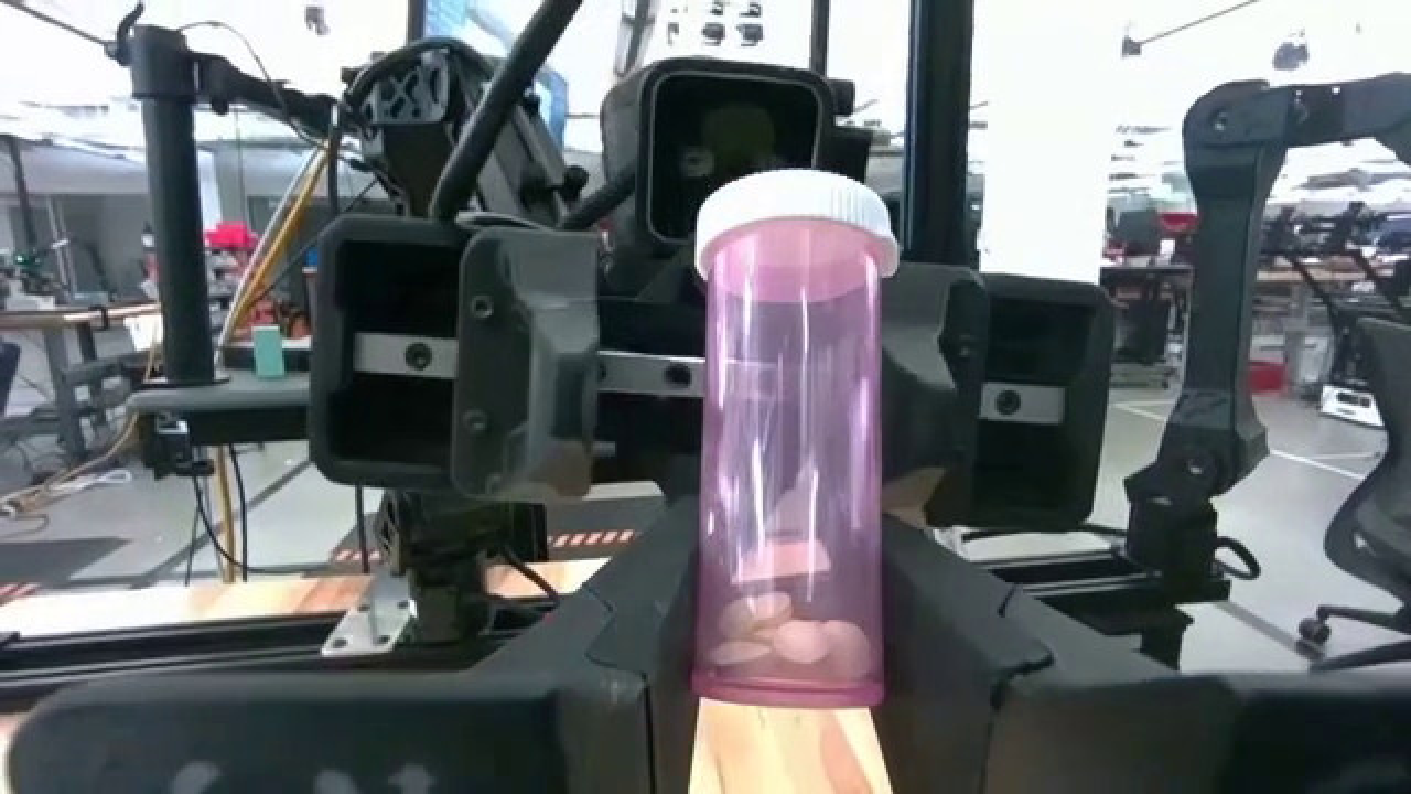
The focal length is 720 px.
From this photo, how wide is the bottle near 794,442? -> 2.2 cm.
